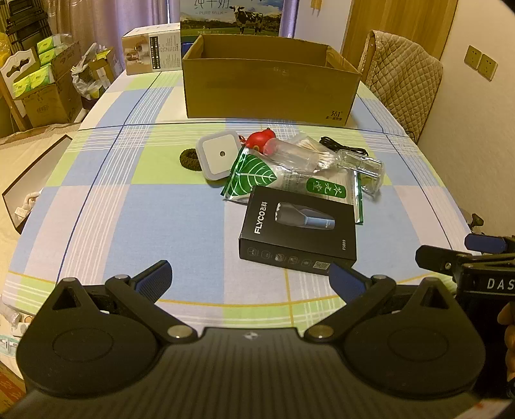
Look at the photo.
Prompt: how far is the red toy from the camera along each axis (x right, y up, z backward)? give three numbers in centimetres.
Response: 1.8, 9.7, -35.9

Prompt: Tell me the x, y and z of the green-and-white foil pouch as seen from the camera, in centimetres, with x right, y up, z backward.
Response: 0.9, 3.5, -31.3

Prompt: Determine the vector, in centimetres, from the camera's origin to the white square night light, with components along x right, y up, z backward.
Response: -4.7, 6.9, -33.0

